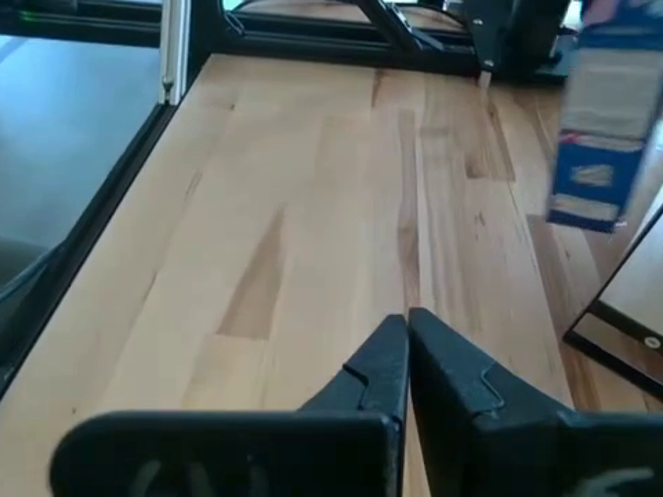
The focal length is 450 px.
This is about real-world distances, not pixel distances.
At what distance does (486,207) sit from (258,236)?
7.18 inches

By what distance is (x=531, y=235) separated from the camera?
1.104ft

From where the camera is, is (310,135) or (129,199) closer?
(129,199)

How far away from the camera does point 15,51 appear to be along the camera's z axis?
511 mm

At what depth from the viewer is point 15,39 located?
1.741 feet

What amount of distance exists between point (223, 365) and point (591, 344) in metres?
0.23

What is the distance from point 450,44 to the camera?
50.7 cm

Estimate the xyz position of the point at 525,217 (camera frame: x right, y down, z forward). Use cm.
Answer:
(15.7, -2.5, 35.1)

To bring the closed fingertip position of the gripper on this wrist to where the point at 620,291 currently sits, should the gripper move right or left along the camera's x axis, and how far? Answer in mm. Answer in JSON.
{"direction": "right", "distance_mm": 149}

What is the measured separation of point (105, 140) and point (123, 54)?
0.536ft

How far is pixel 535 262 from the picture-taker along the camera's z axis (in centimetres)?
31.9

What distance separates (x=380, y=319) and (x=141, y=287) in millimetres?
157

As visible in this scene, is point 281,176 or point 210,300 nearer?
point 210,300

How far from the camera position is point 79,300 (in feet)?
0.97

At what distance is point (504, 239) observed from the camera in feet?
1.10

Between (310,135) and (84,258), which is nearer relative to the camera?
(84,258)

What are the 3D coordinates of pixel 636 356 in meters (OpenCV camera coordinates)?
(0.187, 0.067, 0.260)

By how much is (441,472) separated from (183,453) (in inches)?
2.09

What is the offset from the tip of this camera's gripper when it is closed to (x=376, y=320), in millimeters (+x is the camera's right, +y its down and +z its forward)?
(10, 28, 178)

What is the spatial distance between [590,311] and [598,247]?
0.11 m

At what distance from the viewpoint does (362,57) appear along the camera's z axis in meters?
0.50

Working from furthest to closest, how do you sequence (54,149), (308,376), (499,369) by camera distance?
(54,149) → (308,376) → (499,369)

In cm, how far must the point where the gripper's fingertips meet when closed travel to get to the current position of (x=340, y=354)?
16.9

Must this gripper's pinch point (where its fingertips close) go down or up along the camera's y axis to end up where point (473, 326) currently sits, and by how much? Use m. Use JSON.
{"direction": "down", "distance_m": 0.032}

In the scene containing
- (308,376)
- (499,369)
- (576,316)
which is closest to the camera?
(499,369)

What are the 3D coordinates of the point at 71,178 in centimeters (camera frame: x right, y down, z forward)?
(-20.7, -5.6, 37.2)

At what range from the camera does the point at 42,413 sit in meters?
0.25
